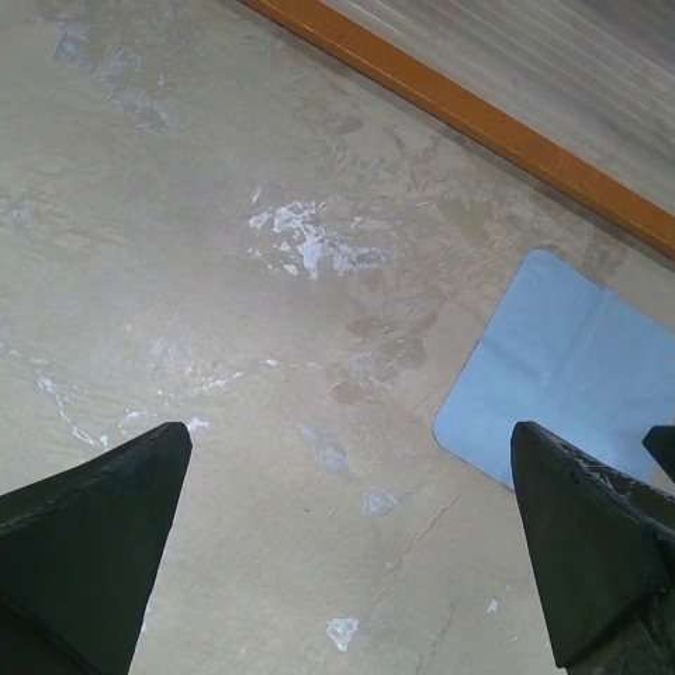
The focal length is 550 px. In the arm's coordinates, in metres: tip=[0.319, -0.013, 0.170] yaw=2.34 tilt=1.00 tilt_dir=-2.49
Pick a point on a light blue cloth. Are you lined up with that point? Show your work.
Light blue cloth: at (566, 359)
Spot straight below the gripper: (307, 430)
Offset right in the picture ≈ 0.153 m
Offset up in the picture ≈ 0.042 m
Picture right, in the arm's axes = (cos(yaw), sin(yaw)) = (cos(2.34), sin(2.34)) = (-0.696, 0.718)
Picture up, in the arm's axes = (-sin(yaw), cos(yaw)) = (-0.718, -0.696)
Move = offset right × picture right + offset up × picture up = 0.153 × (-0.696, 0.718) + 0.042 × (-0.718, -0.696) = (-0.137, 0.081) m
Target = tip + move = (0.319, -0.013) + (-0.137, 0.081) = (0.182, 0.068) m
Length of the move = √((-0.137)² + 0.081²) = 0.159 m
Lined up (within 0.02 m)? 0.159 ≥ 0.02, so no
